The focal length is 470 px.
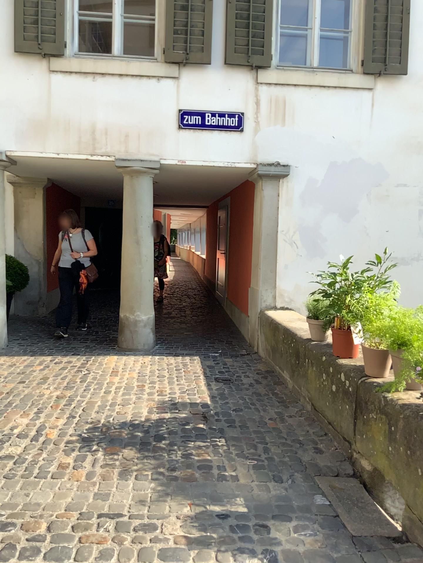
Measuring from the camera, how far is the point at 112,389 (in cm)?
424

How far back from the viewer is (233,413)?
380cm

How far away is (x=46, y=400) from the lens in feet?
12.7

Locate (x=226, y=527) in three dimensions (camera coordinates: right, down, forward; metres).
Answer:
(0.07, 1.23, 2.32)

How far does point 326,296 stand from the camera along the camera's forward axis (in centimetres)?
347

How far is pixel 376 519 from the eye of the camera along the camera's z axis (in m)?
2.50

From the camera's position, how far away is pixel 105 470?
279 centimetres

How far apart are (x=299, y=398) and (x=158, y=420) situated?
50.5 inches

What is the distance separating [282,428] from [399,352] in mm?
1191

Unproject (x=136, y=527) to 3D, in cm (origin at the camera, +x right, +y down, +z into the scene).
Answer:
(-37, 120, 227)

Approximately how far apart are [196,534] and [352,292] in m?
1.93

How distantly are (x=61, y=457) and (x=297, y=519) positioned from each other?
1468 millimetres

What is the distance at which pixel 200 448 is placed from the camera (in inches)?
124

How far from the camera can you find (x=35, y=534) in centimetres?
217

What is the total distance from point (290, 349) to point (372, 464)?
5.34 feet

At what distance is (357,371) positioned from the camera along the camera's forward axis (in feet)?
9.86

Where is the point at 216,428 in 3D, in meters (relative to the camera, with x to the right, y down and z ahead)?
(0.03, 1.11, 3.49)
